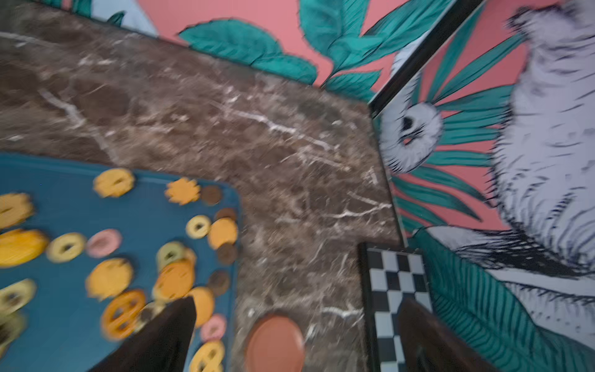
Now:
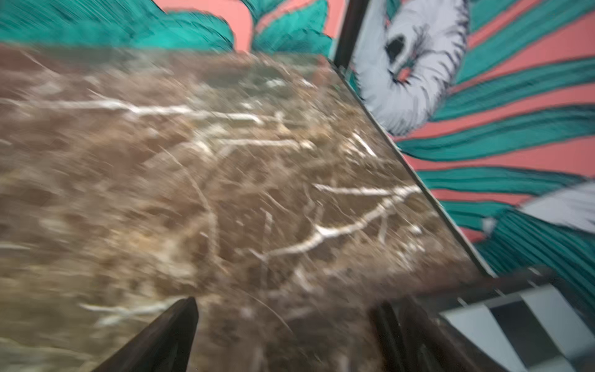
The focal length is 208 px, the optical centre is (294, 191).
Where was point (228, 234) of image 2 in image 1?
[313, 203]
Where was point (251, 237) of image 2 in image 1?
[320, 206]
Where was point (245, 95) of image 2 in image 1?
[322, 128]
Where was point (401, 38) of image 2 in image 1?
[412, 120]
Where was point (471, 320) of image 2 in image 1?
[388, 254]
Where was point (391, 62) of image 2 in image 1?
[403, 127]
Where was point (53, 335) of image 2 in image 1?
[265, 218]
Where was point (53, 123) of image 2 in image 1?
[243, 127]
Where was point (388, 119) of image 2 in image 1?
[390, 159]
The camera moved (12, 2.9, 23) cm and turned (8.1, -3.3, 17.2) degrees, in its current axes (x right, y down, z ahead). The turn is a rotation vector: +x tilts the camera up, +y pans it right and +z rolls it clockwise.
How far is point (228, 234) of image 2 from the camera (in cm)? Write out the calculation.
In image 1: (313, 203)
Lens distortion: small
Without the rotation = (313, 203) rotated by (-8.1, 3.3, -17.2) degrees = (333, 225)
Disparity in x = 333 - 228 = 105 px
Pixels from centre = 333 - 294 = 39 px
Depth = (focal length * move right - pixels from centre * move ahead) / disparity = (208 * 12 - 39 * 23) / 105 = (2496 - 897) / 105 = 1599 / 105 = 15.2 cm
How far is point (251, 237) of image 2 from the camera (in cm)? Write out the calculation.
In image 1: (320, 206)
Lens distortion: small
Without the rotation = (320, 206) rotated by (-8.1, 3.3, -17.2) degrees = (341, 225)
Disparity in x = 341 - 251 = 90 px
Pixels from centre = 341 - 294 = 47 px
Depth = (focal length * move right - pixels from centre * move ahead) / disparity = (208 * 12 - 47 * 23) / 90 = (2496 - 1081) / 90 = 1415 / 90 = 15.7 cm
